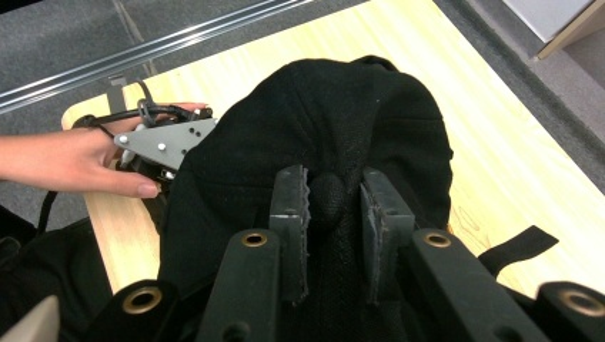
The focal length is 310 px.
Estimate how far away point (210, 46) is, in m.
1.23
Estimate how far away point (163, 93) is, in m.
0.43
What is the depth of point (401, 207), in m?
0.08
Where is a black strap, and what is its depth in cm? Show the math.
Pixel: (518, 247)
Edge pixels: (512, 238), (524, 260)
Apparent size = sqrt((524 - 512)**2 + (260 - 238)**2) = 25 px
Real size ~ 2.9 cm
Distance from the camera = focal length * real size / apparent size = 310 * 2.9 / 25 = 36.0 cm
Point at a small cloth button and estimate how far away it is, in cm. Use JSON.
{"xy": [326, 200], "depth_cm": 9.2}
